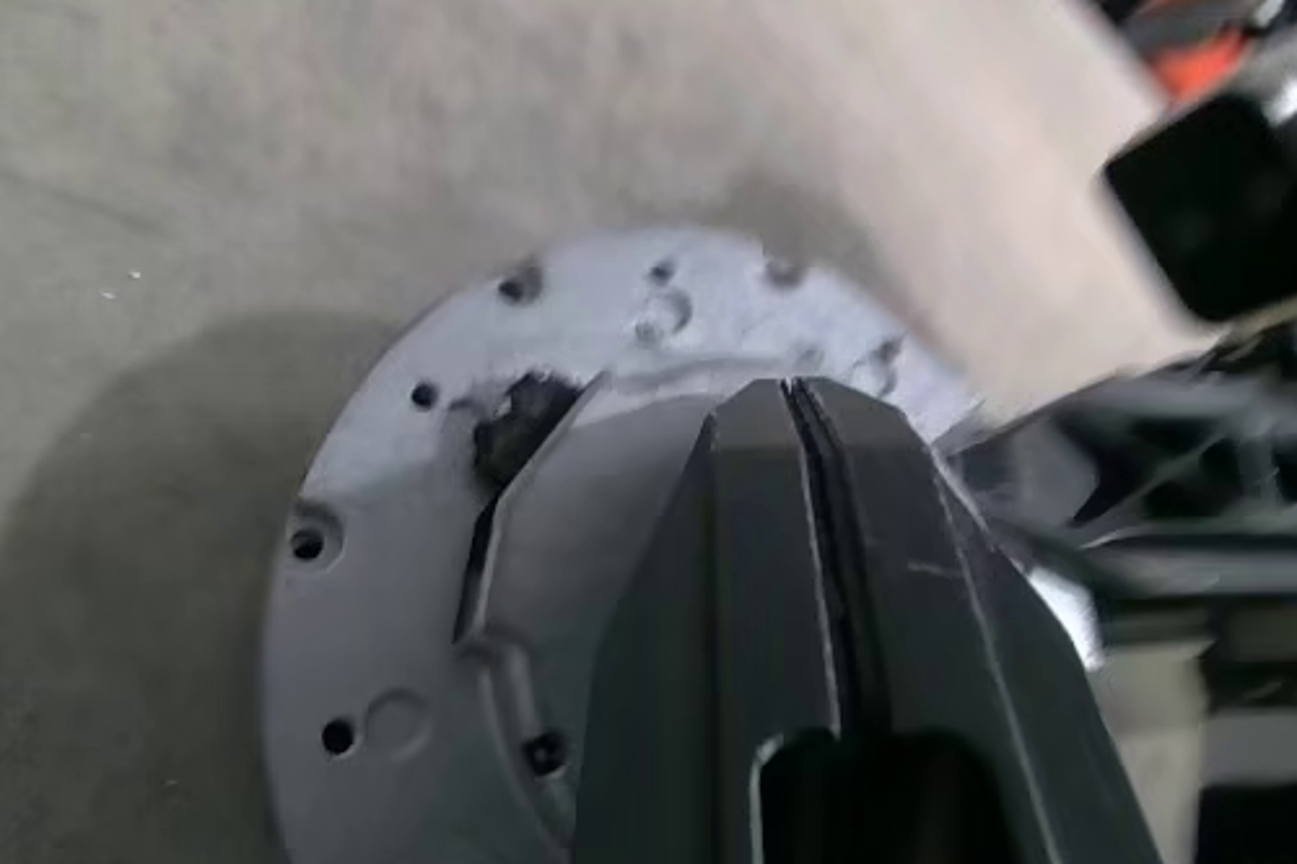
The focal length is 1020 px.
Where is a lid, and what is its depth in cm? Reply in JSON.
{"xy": [429, 546], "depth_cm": 9.8}
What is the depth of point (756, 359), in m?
0.122
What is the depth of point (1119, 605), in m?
0.110
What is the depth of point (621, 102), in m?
0.190
